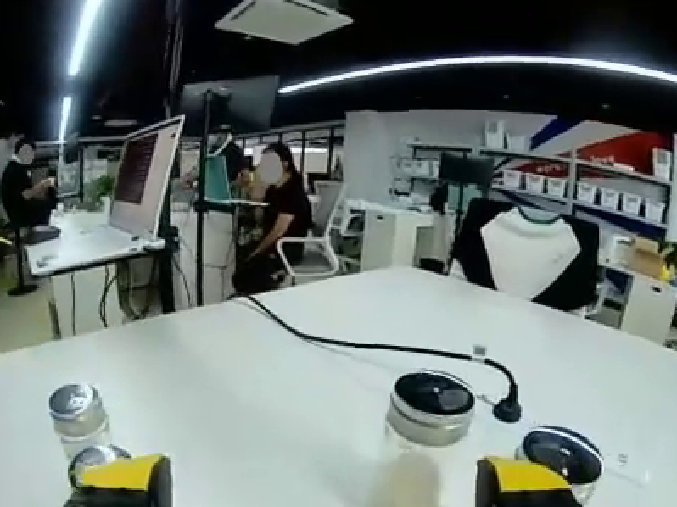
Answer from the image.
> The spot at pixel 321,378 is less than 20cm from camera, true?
no
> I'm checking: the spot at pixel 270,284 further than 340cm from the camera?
no
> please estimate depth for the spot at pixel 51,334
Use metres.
about 1.825m
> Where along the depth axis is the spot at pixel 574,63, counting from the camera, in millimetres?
about 2502mm
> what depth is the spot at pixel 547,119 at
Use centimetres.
about 438.9cm
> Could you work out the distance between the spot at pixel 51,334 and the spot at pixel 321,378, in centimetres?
about 242.2cm
